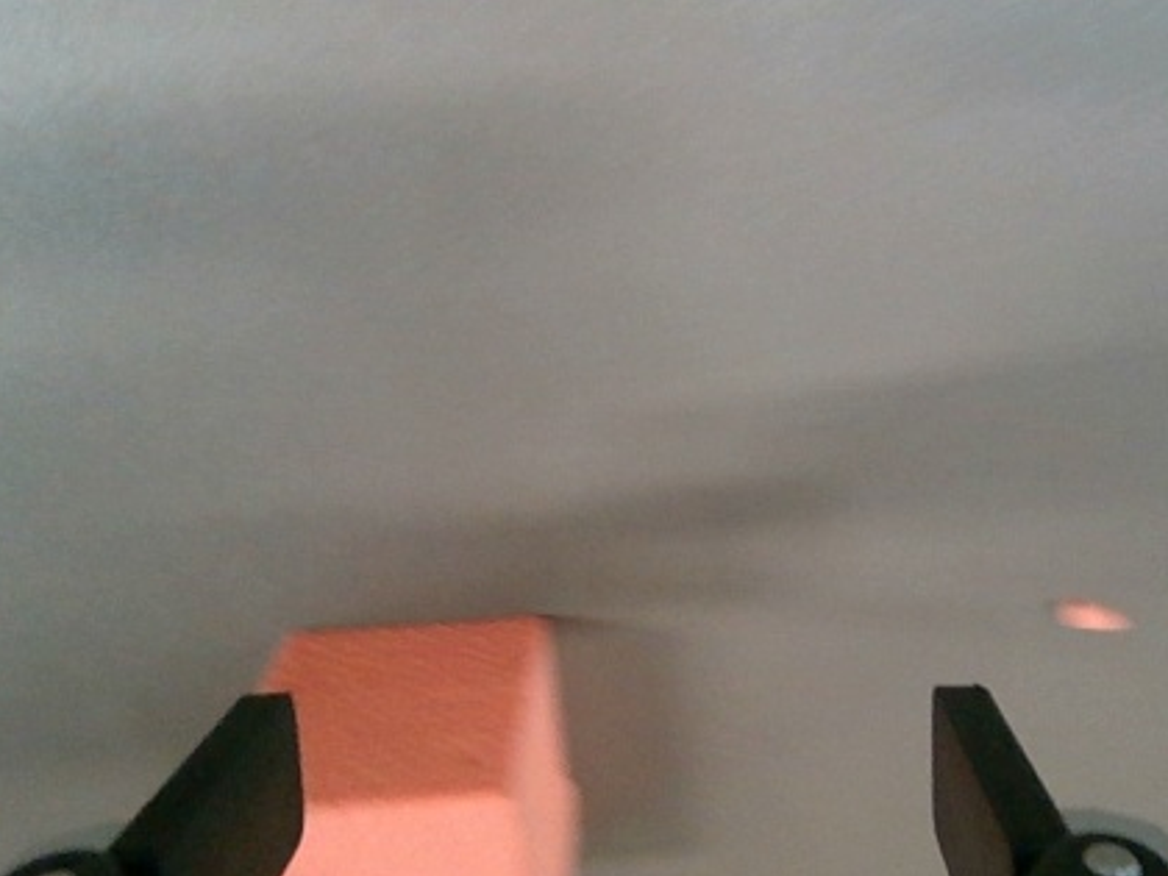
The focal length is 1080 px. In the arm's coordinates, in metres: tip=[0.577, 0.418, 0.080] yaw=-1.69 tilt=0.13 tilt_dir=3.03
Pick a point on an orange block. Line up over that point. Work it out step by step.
Orange block: at (432, 866)
Where the gripper would land: (636, 480)
Error right in the image: about -0.035 m
Error up in the image: about -0.044 m
Image right, in the arm's axes = (cos(yaw), sin(yaw)) = (cos(-1.69), sin(-1.69)) = (-0.119, -0.993)
Image up, in the arm's axes = (-sin(yaw), cos(yaw)) = (0.993, -0.119)
Move = error right * image right + error up * image up = -0.035 * (-0.119, -0.993) + (-0.044) * (0.993, -0.119) = (-0.040, 0.040) m
Target = tip + move = (0.577, 0.418) + (-0.040, 0.040) = (0.537, 0.458) m
Length of the move = sqrt((-0.040)^2 + 0.040^2) = 0.057 m
Lined up already (within 0.02 m)? 0.057 >= 0.02, so no
